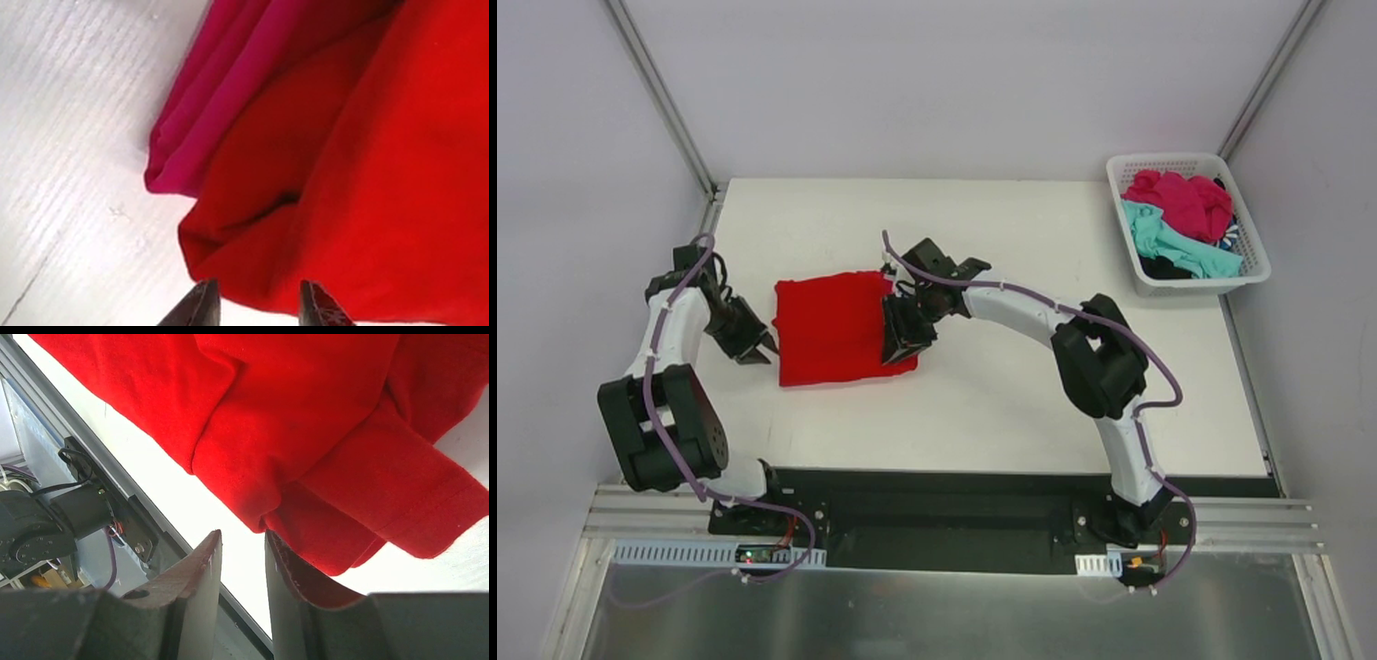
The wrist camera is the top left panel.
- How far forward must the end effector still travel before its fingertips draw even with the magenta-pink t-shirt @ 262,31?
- Roughly 0.058 metres.
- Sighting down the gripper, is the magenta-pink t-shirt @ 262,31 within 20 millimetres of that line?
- No
